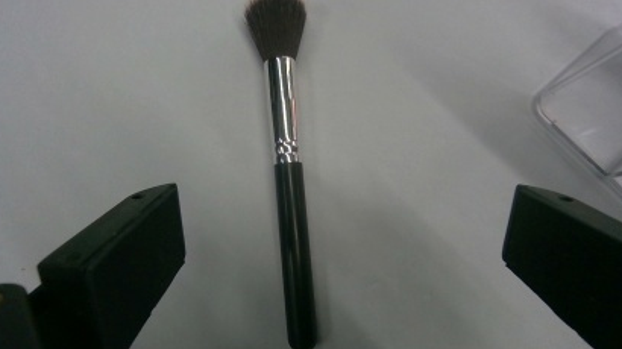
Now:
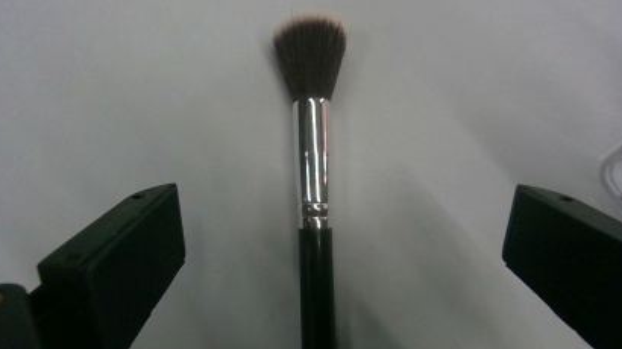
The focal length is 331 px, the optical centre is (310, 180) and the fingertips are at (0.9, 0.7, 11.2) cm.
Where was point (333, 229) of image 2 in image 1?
[304, 167]
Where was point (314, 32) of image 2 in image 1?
[276, 1]
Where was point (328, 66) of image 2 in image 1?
[290, 27]
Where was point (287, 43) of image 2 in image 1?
[255, 12]
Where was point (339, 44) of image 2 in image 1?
[298, 10]
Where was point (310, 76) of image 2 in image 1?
[275, 37]
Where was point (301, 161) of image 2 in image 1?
[272, 109]
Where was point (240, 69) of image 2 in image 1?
[218, 41]
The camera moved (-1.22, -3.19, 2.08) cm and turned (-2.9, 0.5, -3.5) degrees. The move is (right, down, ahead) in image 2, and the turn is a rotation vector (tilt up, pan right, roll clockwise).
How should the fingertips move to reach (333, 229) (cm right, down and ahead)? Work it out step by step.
Match in image 1: (304, 167)
Lens distortion: small
Without the rotation = (304, 167) rotated by (2.9, -0.5, 3.5) degrees = (302, 150)
Parallax in y = 150 - 229 = -79 px
Pixels from centre = 150 - 180 = -30 px
Depth = (focal length * move down - pixels from centre * move ahead) / parallax = (331 * (-3.19) - (-30) * 2.08) / (-79) = (-1055.89 - (-62.4)) / (-79) = -993.49 / (-79) = 12.6 cm
Right of the camera = (x - centre x) * depth / focal length = (333 - 310) * 12.6 / 331 = 0.9 cm
Down from the camera = (y - centre y) * depth / focal length = (229 - 180) * 12.6 / 331 = 1.9 cm
Offset = (right, down, depth) - fingertips = (0.9, 1.9, 12.6) - (0.9, 0.7, 11.2) = (0.0, 1.2, 1.4) cm
Would the fingertips close on that exact spot? maybe
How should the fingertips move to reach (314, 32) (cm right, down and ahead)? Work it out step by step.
Match in image 1: (276, 1)
Lens distortion: small
Without the rotation = (276, 1) rotated by (2.9, -0.5, 3.5) degrees = (284, -23)
Parallax in y = -23 - 32 = -55 px
Pixels from centre = -23 - 180 = -203 px
Depth = (focal length * move down - pixels from centre * move ahead) / parallax = (331 * (-3.19) - (-203) * 2.08) / (-55) = (-1055.89 - (-422.24)) / (-55) = -633.65 / (-55) = 11.5 cm
Right of the camera = (x - centre x) * depth / focal length = (314 - 310) * 11.5 / 331 = 0.1 cm
Down from the camera = (y - centre y) * depth / focal length = (32 - 180) * 11.5 / 331 = -5.1 cm
Offset = (right, down, depth) - fingertips = (0.1, -5.1, 11.5) - (0.9, 0.7, 11.2) = (-0.8, -5.8, 0.3) cm
Would the fingertips close on that exact spot? no
